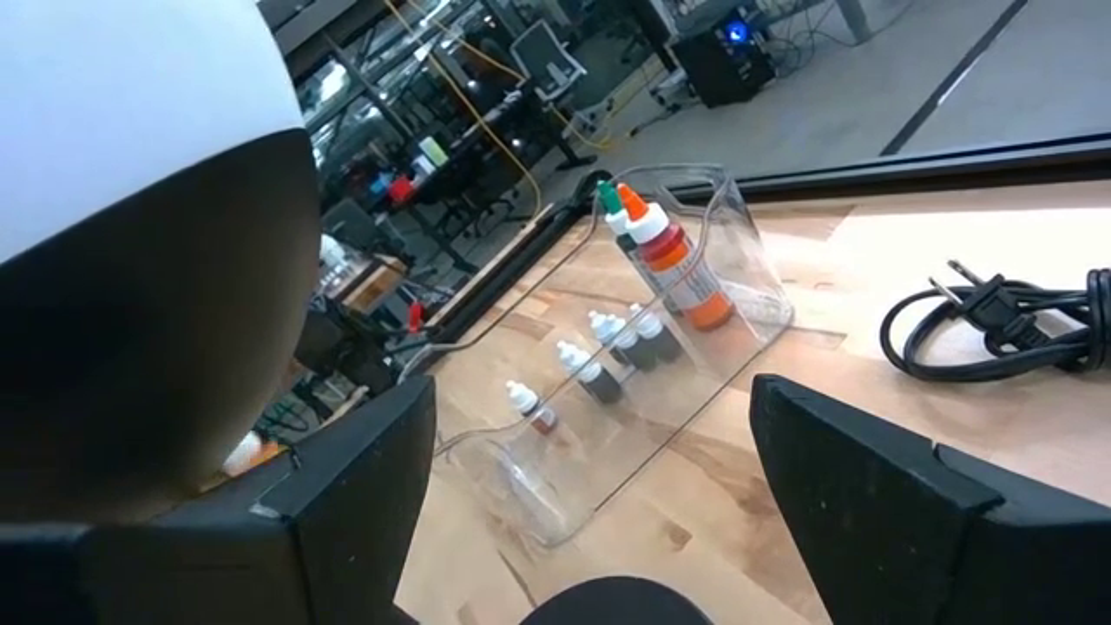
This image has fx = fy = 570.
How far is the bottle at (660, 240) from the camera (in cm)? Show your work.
Physical span ~ 11.5 cm
Opposite edges: (620, 185), (721, 324)
Apparent span = sqrt((721 - 620)**2 + (324 - 185)**2) = 172 px
Depth = focal length * physical span / apparent span = 570 * 11.5 / 172 = 38.1 cm
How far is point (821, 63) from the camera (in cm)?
311.4
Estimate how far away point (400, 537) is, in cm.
8.7
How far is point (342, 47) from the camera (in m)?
4.017
